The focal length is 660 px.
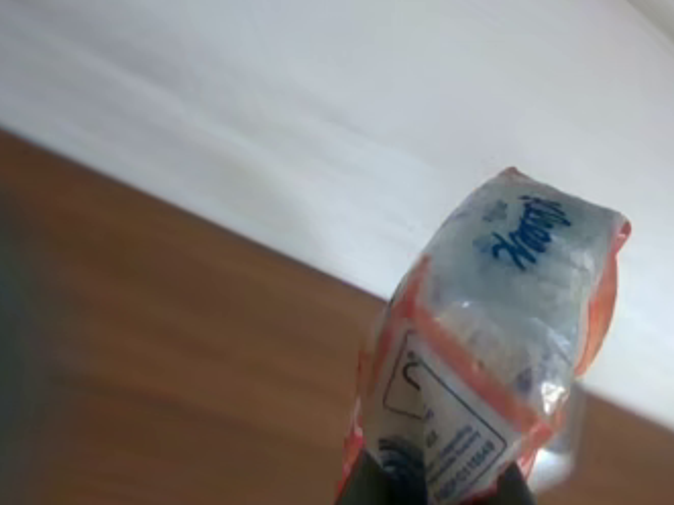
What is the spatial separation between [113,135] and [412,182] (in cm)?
23.2

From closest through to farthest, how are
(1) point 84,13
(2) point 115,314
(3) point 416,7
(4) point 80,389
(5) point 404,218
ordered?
1. (3) point 416,7
2. (1) point 84,13
3. (4) point 80,389
4. (2) point 115,314
5. (5) point 404,218

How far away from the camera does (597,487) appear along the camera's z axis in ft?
2.205

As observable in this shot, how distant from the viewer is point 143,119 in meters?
0.512

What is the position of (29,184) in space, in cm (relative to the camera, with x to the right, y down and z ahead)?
(-22.0, -5.0, 51.7)

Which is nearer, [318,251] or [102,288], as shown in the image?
[102,288]

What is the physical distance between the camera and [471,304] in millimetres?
79

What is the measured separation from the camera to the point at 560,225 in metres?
0.087

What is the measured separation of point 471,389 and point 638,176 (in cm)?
44.0

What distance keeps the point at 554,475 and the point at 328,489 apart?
8.79 inches

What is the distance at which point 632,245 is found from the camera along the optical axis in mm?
519

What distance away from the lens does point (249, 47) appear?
0.437 metres

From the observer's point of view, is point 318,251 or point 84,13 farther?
point 318,251

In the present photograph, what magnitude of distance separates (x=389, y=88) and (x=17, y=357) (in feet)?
0.979

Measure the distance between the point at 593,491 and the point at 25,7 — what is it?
658 millimetres

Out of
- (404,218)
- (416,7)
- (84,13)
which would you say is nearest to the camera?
(416,7)

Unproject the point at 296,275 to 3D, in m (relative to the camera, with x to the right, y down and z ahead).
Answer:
(-0.033, 0.020, 0.598)

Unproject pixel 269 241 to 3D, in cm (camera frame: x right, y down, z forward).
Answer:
(-5.7, -1.0, 60.0)

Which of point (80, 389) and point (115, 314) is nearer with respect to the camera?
point (80, 389)

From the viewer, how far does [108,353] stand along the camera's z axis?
492 millimetres

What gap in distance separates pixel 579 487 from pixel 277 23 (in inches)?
21.24

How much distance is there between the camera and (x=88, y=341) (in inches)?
19.28

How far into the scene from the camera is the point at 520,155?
0.465 metres
